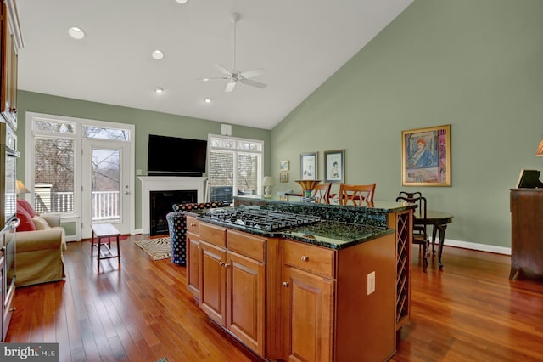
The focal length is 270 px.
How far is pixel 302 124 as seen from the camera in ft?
24.3

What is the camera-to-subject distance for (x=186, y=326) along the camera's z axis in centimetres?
234

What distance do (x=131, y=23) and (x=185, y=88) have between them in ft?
5.84

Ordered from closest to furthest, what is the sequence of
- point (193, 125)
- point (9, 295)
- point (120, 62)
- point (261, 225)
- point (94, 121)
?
point (261, 225) < point (9, 295) < point (120, 62) < point (94, 121) < point (193, 125)

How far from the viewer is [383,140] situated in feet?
18.7

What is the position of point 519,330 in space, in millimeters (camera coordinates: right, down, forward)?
(2064, 1238, 2252)

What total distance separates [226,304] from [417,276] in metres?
2.66

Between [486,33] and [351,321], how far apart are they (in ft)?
17.2

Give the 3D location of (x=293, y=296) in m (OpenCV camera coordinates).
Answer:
(0.14, 0.71, 1.66)

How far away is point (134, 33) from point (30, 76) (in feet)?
6.68

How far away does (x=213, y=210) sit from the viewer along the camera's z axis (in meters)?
2.91

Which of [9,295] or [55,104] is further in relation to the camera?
[55,104]

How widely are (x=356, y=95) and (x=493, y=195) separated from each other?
323 cm

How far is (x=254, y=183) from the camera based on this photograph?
827 cm

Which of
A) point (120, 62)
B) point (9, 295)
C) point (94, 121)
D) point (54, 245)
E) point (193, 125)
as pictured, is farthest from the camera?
point (193, 125)

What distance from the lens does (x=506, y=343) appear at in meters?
2.06

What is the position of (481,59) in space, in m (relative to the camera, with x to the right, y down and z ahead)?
(3.46, -2.01, 4.46)

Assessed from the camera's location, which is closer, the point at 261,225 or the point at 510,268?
the point at 261,225

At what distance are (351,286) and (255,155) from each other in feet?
22.9

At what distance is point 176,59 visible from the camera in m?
4.91

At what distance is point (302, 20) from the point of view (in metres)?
4.70

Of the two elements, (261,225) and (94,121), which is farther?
(94,121)

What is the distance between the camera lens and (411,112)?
207 inches
